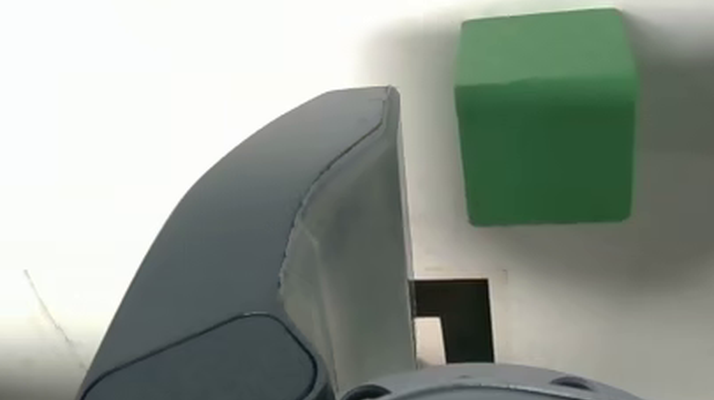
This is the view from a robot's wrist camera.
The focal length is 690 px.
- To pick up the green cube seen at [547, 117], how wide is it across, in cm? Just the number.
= 3.8
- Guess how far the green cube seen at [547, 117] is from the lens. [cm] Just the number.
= 15.0
